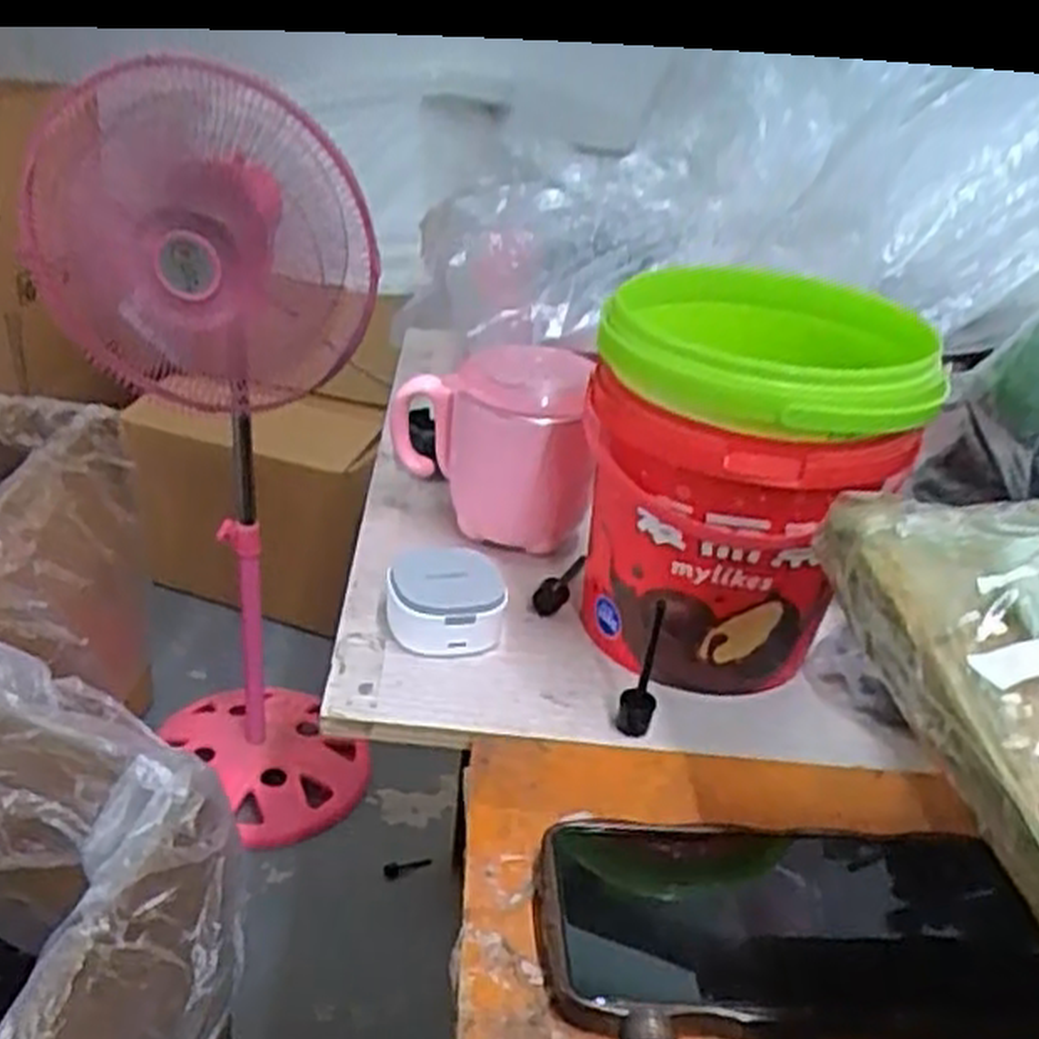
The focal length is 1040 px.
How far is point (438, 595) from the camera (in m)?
0.47
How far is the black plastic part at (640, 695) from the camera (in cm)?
42.6
